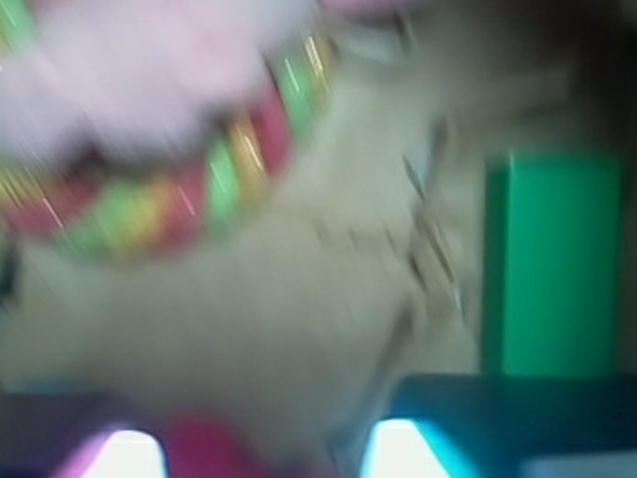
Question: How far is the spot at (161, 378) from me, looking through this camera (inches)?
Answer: 6.3 in

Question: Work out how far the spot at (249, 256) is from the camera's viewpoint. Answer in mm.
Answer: 161 mm

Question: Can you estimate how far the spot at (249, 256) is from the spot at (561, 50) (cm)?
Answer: 10.3 cm

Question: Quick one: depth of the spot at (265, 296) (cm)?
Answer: 16.3 cm

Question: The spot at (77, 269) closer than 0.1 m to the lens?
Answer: no

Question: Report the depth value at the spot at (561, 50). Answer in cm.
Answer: 17.0 cm

